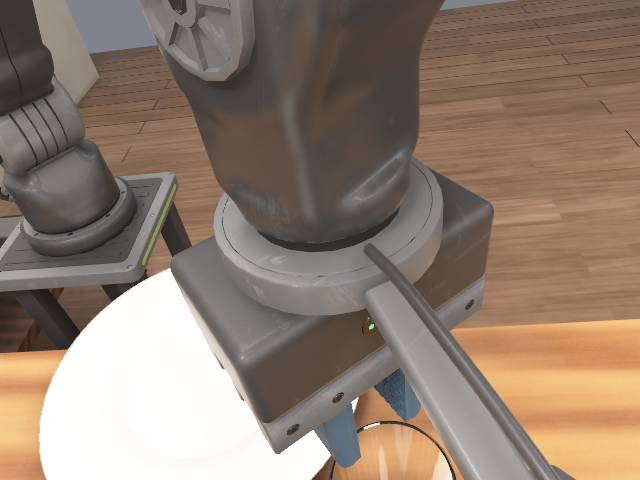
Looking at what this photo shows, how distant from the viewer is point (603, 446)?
0.354m

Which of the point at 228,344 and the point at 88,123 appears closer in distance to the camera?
the point at 228,344

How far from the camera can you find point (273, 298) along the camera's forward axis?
0.132 meters

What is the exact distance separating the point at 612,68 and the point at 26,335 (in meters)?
2.891

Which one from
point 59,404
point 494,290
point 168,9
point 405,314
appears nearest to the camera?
point 168,9

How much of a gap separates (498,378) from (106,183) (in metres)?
0.465

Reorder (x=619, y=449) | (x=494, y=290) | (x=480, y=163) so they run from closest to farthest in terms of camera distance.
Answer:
(x=619, y=449) → (x=494, y=290) → (x=480, y=163)

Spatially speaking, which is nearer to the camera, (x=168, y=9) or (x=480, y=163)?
(x=168, y=9)

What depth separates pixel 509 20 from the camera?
3.232 meters

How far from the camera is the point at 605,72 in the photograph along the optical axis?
2557mm

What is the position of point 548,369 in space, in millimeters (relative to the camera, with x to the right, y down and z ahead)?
(189, 107, 404)

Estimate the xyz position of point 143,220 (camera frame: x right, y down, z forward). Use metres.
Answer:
(-0.215, -0.024, 0.595)

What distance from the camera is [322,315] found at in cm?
13.3

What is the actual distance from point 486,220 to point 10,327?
1.442 m

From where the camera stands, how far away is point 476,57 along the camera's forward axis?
2.887 meters

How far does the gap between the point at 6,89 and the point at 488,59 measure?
2.879m

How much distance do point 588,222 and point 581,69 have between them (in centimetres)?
127.2

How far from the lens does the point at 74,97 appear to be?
122.79 inches

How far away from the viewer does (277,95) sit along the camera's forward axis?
0.093 m

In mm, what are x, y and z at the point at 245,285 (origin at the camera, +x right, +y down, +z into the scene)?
(-21, 13, 137)

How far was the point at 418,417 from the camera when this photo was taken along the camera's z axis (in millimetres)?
388

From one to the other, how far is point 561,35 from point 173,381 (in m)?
3.281
